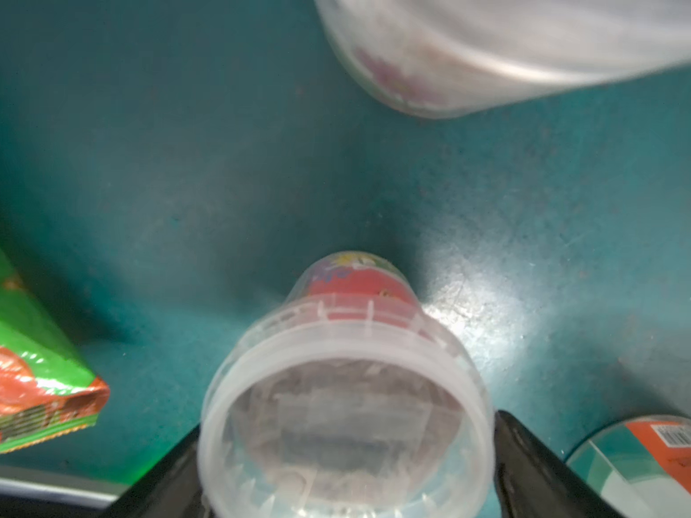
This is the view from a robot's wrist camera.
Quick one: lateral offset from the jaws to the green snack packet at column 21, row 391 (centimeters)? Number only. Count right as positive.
-12.0

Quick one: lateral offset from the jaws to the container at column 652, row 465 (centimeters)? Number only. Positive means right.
12.8

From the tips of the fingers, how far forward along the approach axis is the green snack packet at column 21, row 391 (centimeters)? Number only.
1.2

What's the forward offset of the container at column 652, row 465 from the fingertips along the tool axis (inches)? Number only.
0.6

